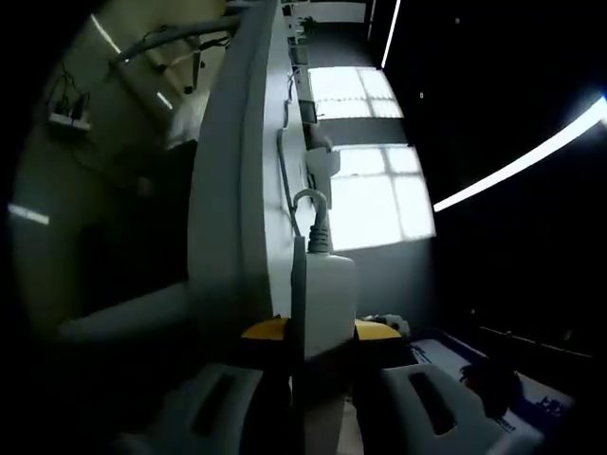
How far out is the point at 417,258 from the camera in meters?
2.607

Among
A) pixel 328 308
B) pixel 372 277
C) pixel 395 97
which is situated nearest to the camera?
pixel 328 308

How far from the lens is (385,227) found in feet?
8.760

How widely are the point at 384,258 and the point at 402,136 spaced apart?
2.071m

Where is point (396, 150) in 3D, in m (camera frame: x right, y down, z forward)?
(1.297, -1.255, 2.881)

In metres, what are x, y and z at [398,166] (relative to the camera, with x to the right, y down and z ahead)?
(1.274, -0.953, 2.820)

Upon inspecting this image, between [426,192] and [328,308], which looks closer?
[328,308]

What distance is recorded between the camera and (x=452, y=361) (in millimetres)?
1533

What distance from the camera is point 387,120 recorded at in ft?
9.714

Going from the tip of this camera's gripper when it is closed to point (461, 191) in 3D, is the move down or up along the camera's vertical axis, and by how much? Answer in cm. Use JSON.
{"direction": "up", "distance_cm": 45.9}

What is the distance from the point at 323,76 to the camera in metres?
3.259

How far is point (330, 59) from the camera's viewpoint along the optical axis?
3.376 meters

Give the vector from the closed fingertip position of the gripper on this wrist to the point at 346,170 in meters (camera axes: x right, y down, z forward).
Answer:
(0.435, -0.889, 2.683)

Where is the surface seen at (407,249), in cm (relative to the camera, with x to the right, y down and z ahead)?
(128.7, 31.7, 262.5)

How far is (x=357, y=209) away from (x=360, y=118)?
64.03 inches

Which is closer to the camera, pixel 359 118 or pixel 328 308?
pixel 328 308

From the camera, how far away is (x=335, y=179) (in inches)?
109.60

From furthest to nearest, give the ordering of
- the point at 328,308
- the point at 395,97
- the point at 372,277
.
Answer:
the point at 395,97 → the point at 372,277 → the point at 328,308

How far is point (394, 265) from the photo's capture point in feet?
8.523

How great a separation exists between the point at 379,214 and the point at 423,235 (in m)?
0.755

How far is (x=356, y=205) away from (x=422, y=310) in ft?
6.187

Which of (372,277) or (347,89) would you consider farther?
(347,89)

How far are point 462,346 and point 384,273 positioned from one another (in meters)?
1.571

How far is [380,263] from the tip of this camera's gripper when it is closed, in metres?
2.669

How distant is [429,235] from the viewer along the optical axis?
8.688ft

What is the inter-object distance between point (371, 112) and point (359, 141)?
2.734 ft

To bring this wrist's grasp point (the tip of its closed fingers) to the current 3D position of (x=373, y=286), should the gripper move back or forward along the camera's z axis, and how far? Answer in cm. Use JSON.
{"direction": "forward", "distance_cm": 243.8}
